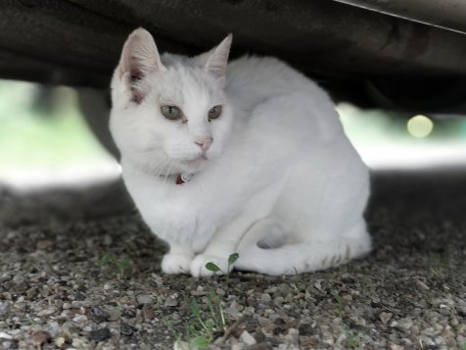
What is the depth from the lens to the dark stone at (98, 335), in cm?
102.1
